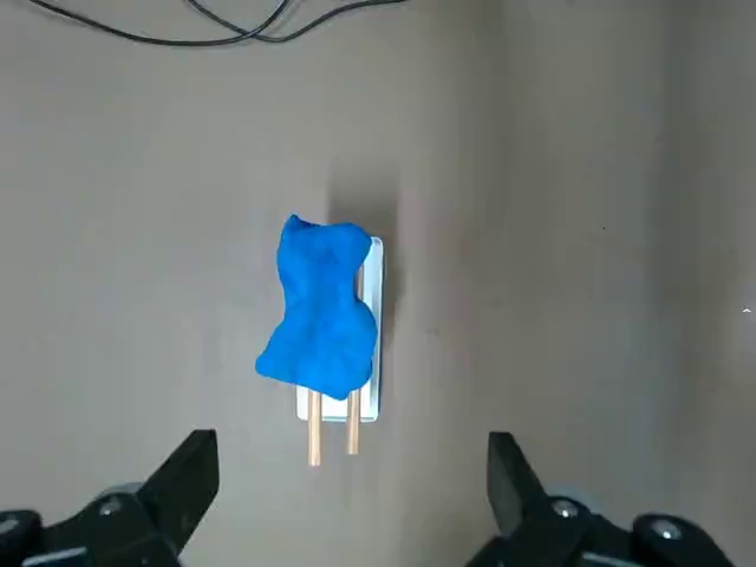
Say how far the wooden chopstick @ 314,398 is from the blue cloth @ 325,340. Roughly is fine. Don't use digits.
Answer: nine centimetres
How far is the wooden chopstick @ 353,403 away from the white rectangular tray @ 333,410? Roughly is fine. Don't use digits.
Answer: five centimetres
